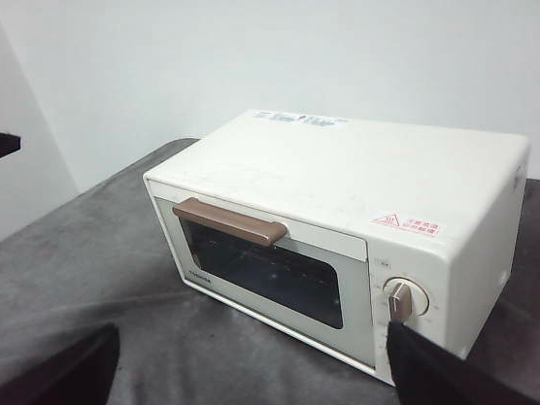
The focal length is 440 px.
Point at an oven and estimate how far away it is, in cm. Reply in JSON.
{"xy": [352, 185], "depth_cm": 39.9}
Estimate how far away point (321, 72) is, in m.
0.81
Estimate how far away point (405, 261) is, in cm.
32.9
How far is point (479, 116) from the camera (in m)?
0.70
